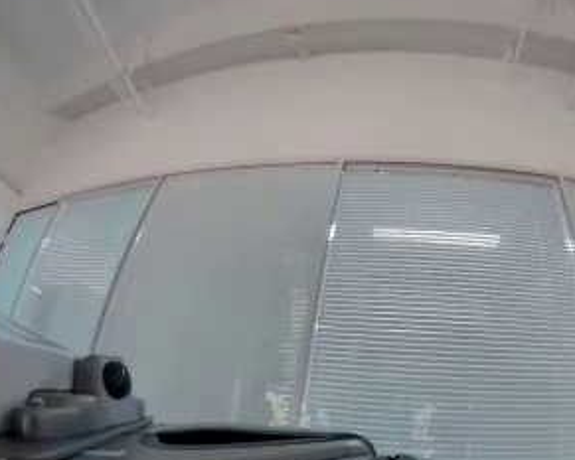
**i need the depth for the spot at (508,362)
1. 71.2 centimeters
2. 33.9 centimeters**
1

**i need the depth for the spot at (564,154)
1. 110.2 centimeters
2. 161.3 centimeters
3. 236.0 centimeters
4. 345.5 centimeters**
1

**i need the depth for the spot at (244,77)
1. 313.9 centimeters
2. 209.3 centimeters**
2

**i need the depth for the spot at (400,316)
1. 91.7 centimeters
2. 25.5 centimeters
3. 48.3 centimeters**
1

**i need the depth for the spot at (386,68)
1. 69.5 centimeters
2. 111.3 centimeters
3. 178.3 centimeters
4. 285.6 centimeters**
3

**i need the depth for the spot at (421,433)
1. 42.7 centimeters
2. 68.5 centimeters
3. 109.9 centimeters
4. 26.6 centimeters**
2

